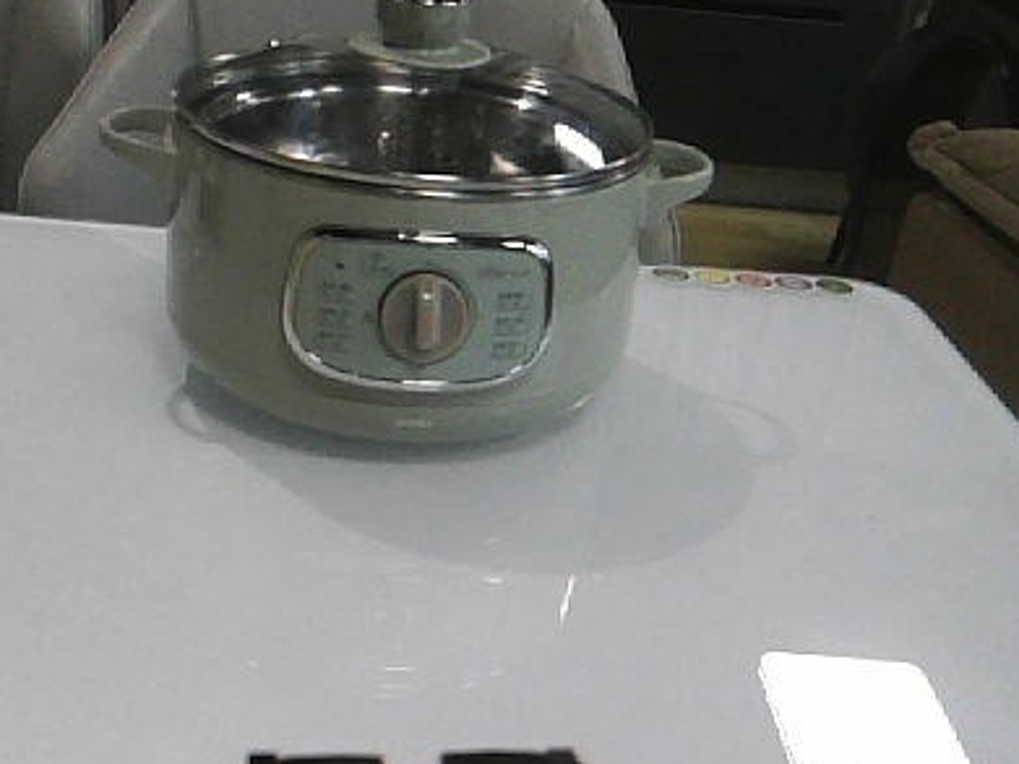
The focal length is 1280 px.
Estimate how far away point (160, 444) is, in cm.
62.6
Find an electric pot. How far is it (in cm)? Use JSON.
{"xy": [415, 207], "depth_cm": 55.1}
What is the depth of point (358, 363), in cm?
57.8
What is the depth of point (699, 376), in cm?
74.5
